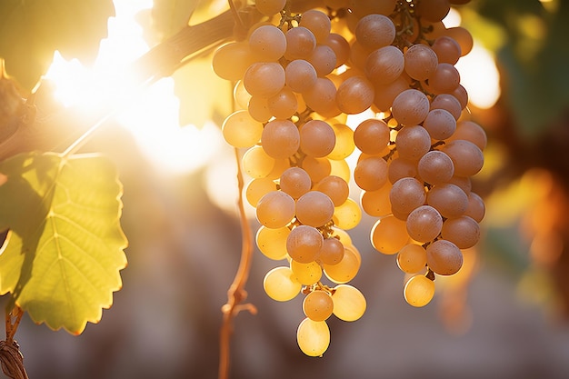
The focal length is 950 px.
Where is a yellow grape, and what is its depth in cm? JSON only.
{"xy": [241, 129], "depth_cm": 40.4}
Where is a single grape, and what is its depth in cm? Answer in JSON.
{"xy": [464, 157], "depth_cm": 40.2}
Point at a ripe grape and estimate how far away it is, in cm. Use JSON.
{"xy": [275, 209], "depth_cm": 38.3}
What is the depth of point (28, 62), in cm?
39.9
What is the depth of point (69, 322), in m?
0.446
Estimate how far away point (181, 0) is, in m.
0.429
